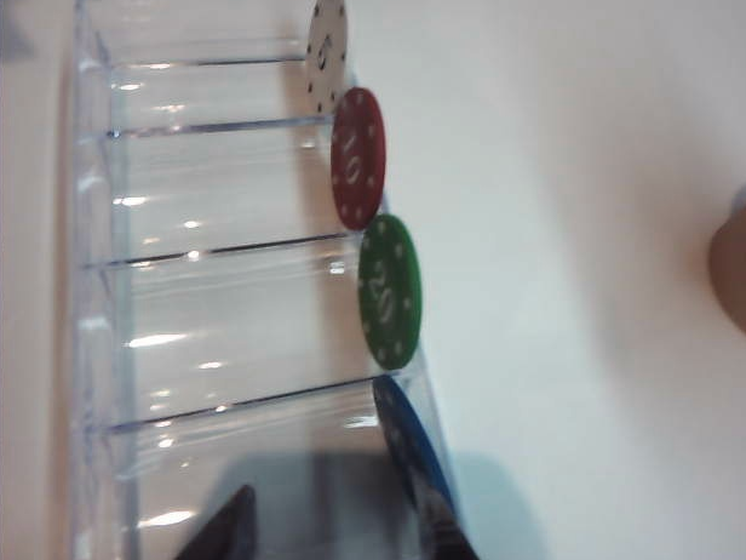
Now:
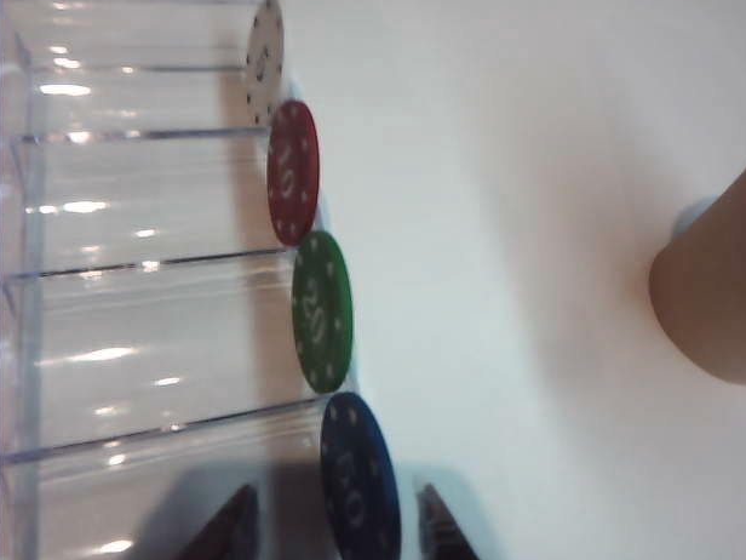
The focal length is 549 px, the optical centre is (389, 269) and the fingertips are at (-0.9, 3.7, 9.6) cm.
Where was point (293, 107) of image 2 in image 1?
[358, 94]
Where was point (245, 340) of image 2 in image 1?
[314, 320]
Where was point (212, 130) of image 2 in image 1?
[277, 120]
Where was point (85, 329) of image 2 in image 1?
[171, 311]
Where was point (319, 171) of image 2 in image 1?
[385, 156]
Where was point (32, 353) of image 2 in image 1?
[125, 334]
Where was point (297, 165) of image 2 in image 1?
[362, 151]
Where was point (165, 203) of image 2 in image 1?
[237, 192]
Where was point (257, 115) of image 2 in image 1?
[320, 104]
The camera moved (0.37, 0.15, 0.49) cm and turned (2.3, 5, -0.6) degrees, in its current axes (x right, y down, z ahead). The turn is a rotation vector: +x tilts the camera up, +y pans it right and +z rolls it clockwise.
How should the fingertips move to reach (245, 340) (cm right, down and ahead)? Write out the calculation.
Match in image 1: (314, 320)
Lens distortion: small
With the camera's turn undone = (314, 320) rotated by (-2.3, -5, 0.6) degrees = (263, 342)
Disparity in x = 263 - 245 = 18 px
Pixels from centre = 263 - 389 = -126 px
Depth = (focal length · move right - pixels from centre · move ahead) / disparity = (549 · 0.37 - (-126) · 0.49) / 18 = (203.13 - (-61.74)) / 18 = 264.87 / 18 = 14.7 cm
Right of the camera = (x - centre x) · depth / focal length = (245 - 389) · 14.7 / 549 = -3.9 cm
Down from the camera = (y - centre y) · depth / focal length = (340 - 269) · 14.7 / 549 = 1.9 cm
From the fingertips = (right, down, depth) - fingertips = (-3.9, 1.9, 14.7) - (-0.9, 3.7, 9.6) = (-3.0, -1.8, 5.1) cm
Is that point where the fingertips would close? no
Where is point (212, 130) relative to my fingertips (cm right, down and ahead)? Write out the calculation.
Match in image 1: (277, 120)
Lens distortion: small
With the camera's turn undone = (277, 120) rotated by (-2.3, -5, 0.6) degrees = (229, 139)
Disparity in x = 229 - 212 = 17 px
Pixels from centre = 229 - 389 = -160 px
Depth = (focal length · move right - pixels from centre · move ahead) / disparity = (549 · 0.37 - (-160) · 0.49) / 17 = (203.13 - (-78.4)) / 17 = 281.53 / 17 = 16.6 cm
Right of the camera = (x - centre x) · depth / focal length = (212 - 389) · 16.6 / 549 = -5.4 cm
Down from the camera = (y - centre y) · depth / focal length = (130 - 269) · 16.6 / 549 = -4.2 cm
From the fingertips = (right, down, depth) - fingertips = (-5.4, -4.2, 16.6) - (-0.9, 3.7, 9.6) = (-4.5, -7.9, 7.0) cm
Is that point where the fingertips would close? no
